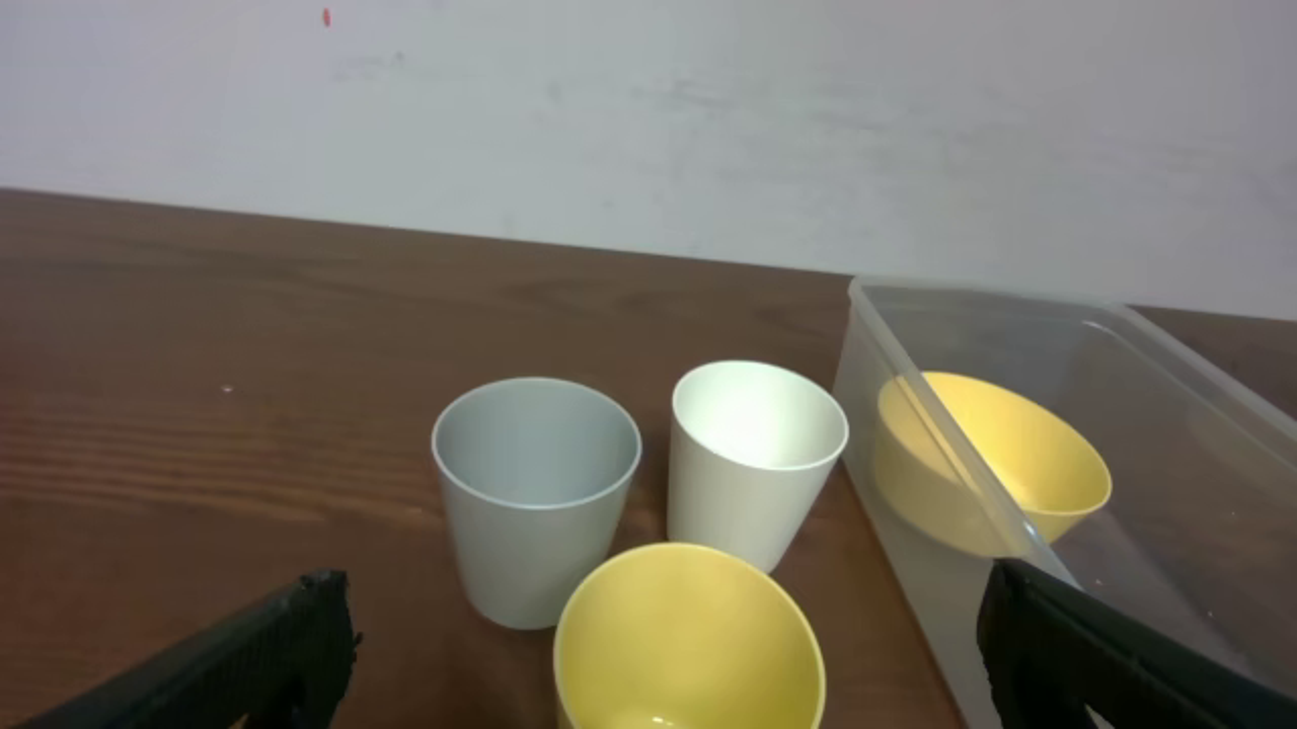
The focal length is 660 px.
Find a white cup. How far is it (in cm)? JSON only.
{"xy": [758, 428], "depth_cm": 32.2}
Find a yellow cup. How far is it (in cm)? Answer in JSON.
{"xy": [685, 649], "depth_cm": 22.6}
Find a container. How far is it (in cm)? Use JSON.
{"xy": [1182, 553], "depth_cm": 34.4}
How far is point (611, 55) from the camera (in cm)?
51.3
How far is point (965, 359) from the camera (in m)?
0.399
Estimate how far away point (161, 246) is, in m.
0.504
